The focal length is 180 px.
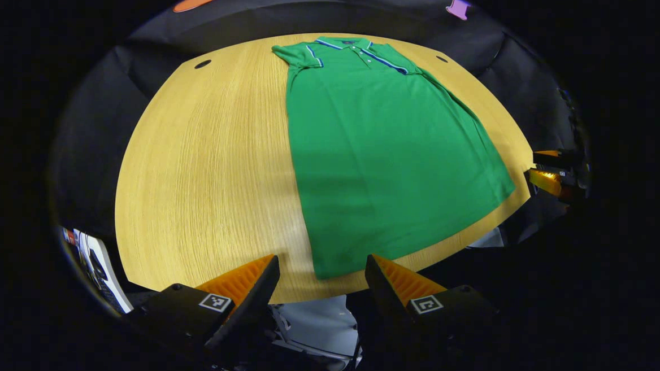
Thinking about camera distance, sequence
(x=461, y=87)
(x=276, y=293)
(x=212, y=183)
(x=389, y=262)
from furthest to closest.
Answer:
(x=461, y=87) → (x=212, y=183) → (x=276, y=293) → (x=389, y=262)

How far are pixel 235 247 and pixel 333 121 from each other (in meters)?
0.217

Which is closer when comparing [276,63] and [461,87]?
[276,63]

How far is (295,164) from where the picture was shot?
0.207 m

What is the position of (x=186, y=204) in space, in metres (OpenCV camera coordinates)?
(-0.180, 0.026, 0.173)

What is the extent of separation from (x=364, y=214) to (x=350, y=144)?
10.1 centimetres

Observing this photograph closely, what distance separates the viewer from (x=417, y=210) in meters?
0.199

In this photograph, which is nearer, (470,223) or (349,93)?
(470,223)

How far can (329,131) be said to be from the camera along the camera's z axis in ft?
0.745

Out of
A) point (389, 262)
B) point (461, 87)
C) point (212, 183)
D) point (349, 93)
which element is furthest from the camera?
point (461, 87)

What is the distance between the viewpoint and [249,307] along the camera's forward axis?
2.74 inches

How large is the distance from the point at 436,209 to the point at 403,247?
0.072m

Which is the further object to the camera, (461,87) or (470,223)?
(461,87)

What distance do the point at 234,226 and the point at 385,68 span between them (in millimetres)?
433

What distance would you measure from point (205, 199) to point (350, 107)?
0.243m

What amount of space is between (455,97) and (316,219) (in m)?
0.399

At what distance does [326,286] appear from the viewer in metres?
0.167

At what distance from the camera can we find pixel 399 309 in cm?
6.9

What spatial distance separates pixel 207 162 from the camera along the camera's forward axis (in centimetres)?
19.6

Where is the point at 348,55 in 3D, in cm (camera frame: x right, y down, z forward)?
(4.5, -34.4, 31.5)

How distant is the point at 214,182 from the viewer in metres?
0.189

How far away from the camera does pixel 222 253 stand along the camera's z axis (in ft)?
0.532

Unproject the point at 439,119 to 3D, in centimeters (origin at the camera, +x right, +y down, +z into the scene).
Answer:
(19.1, -13.0, 25.2)
